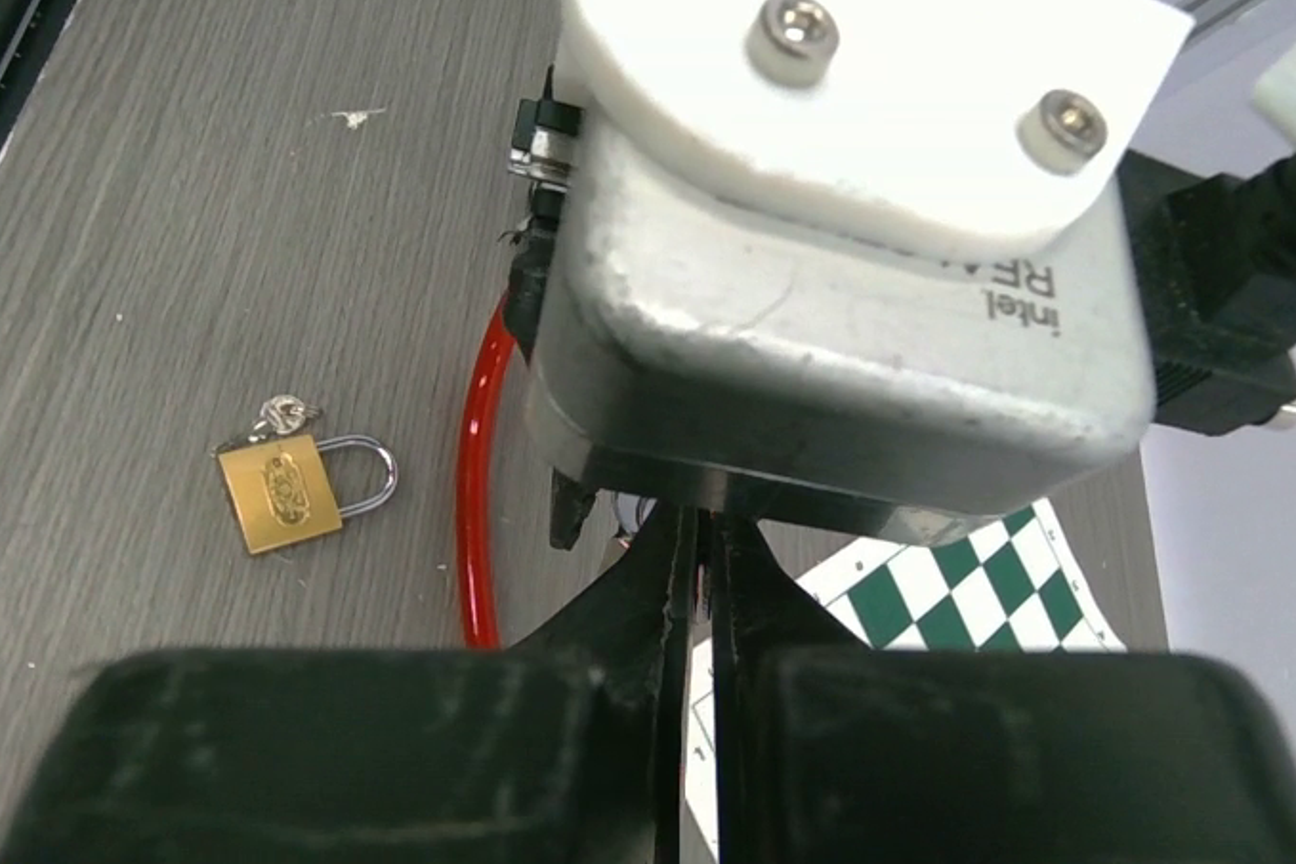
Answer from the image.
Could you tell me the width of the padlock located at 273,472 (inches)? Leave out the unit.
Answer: 1.5
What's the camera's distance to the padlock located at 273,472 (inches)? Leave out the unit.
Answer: 11.3
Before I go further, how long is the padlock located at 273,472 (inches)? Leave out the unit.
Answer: 2.3
